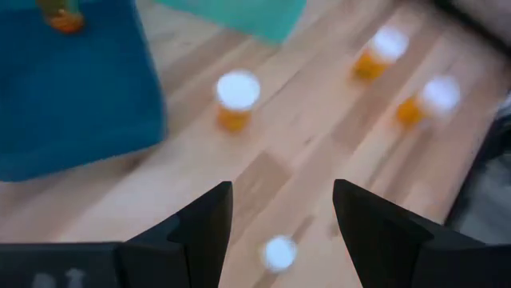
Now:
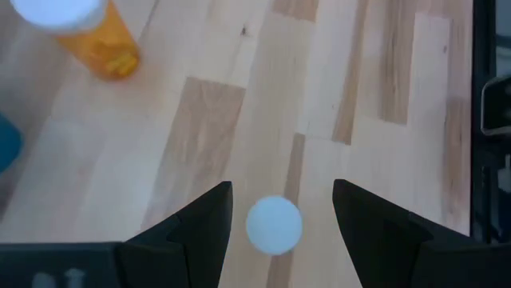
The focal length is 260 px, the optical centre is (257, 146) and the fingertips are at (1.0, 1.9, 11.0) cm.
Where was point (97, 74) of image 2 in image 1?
[219, 123]
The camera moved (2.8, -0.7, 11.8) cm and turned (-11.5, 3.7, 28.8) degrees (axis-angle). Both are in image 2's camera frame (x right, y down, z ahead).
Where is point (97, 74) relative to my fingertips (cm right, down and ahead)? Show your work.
Same point in image 1: (219, 123)
Lens distortion: small
With the camera's turn undone = (219, 123) rotated by (11.5, -3.7, -28.8) degrees = (181, 97)
Disparity in x = 181 − 97 = 84 px
Pixels from centre = 181 − 257 = -76 px
Depth = (focal length × move right − pixels from centre × move ahead) ÷ disparity = (260 × 2.8 − (-76) × 11.8) ÷ 84 = (728 − (-896.8)) ÷ 84 = 1624.8 ÷ 84 = 19.3 cm
Right of the camera ≈ -12.1 cm
Down from the camera ≈ -5.5 cm
From the fingertips = (right, down, depth) − fingertips = (-12.1, -5.5, 19.3) − (1.0, 1.9, 11.0) = (-13.1, -7.4, 8.3) cm
Between the fingers? no
